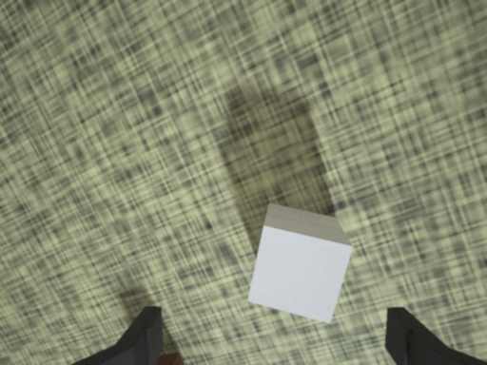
To bring the tool in line with point (225, 16), nudge it left.
Point (225, 16) lies at roughly 7.7 inches from the camera.
Counting only the direction the gripper points, the cube @ (300, 262) is ahead of the jaw tips by 2.0 inches.
The approach depth from the fingertips to point (391, 144) is about 3.6 inches.
The forward offset of point (22, 133) from the gripper's fingertips along the approach axis is 5.3 inches.
